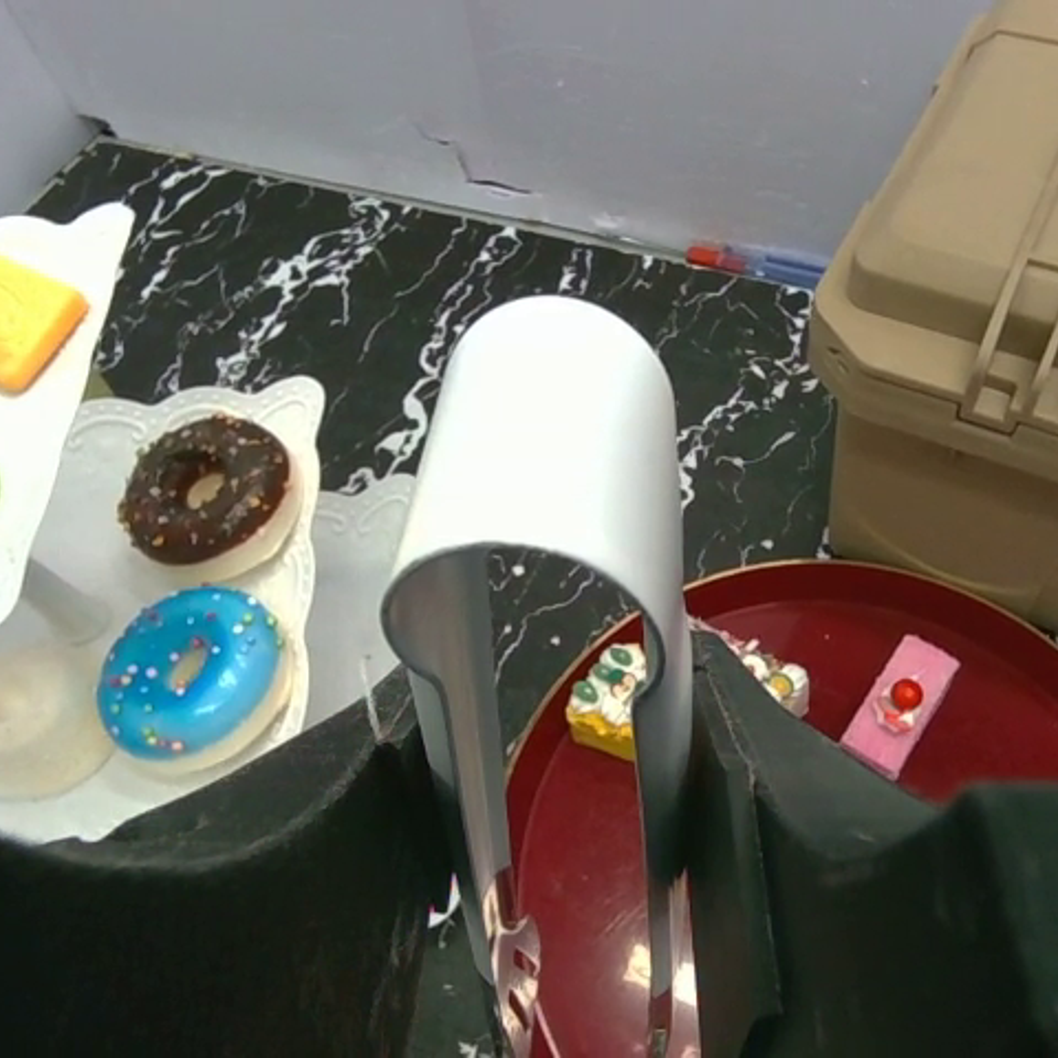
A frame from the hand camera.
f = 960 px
**Question:** To put the chocolate donut at (190, 527) at the pink pastry, which way in the frame must it move? Answer with up or down.
**Answer:** Down.

**Question:** Given the pink pastry, is the chocolate donut at (190, 527) left or right of it in the image?
**Answer:** Left.

**Question:** If the robot picked up the pink pastry, which horizontal direction would it need to carry it to reach the blue donut at (210, 622)?
**Answer:** Left.

**Question:** Is the chocolate donut at (190, 527) narrow enough to fit between gripper fingers opened all the way to 9 cm?
**Answer:** Yes.

**Question:** Is the blue donut at (210, 622) less than 10 cm wide from edge to edge?
**Answer:** Yes.

